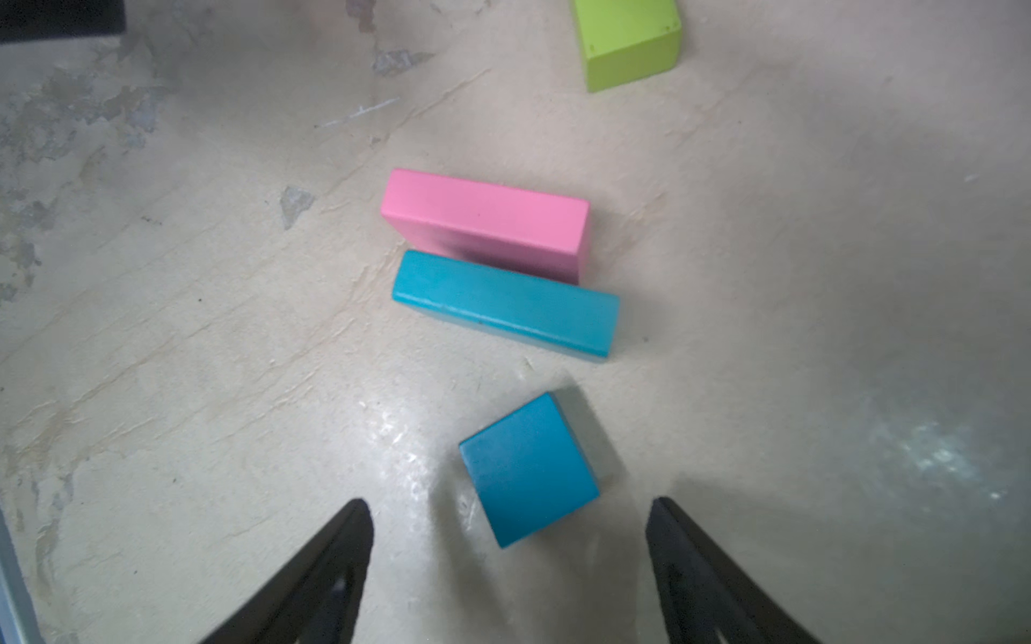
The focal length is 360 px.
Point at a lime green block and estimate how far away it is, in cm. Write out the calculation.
Pixel: (628, 30)
Endpoints: (580, 46), (681, 28)
Apparent size = √((681 - 580)² + (46 - 28)²) = 103 px
Real size ≈ 3.1 cm
Distance from the camera = focal length · real size / apparent size = 360 · 3.1 / 103 = 10.8 cm
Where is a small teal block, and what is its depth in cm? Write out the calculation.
Pixel: (528, 468)
Endpoints: (478, 494), (576, 444)
Apparent size = √((576 - 478)² + (494 - 444)²) = 110 px
Real size ≈ 3.0 cm
Distance from the camera = focal length · real size / apparent size = 360 · 3.0 / 110 = 9.8 cm
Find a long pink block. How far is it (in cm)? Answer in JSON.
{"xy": [510, 229], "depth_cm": 10.0}
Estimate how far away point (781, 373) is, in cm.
10.3
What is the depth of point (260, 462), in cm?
13.2
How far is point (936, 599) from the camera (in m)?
0.088
